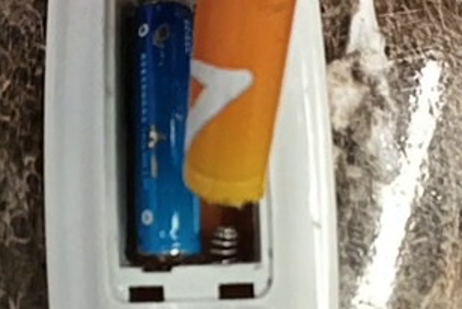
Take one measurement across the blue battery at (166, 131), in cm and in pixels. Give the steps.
Real size ~ 4.2 cm
Edge pixels: (165, 0), (168, 259)
Size in the image = sqrt((168 - 165)**2 + (259 - 0)**2) = 259 px
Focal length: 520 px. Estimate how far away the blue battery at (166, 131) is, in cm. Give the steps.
Distance from the camera = focal length * real size / size in the image = 520 * 4.2 / 259 = 8.4 cm
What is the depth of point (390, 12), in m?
0.099
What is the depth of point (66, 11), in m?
0.081
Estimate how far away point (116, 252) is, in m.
0.078
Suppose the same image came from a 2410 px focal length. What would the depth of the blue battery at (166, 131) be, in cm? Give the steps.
Distance from the camera = focal length * real size / size in the image = 2410 * 4.2 / 259 = 39.1 cm
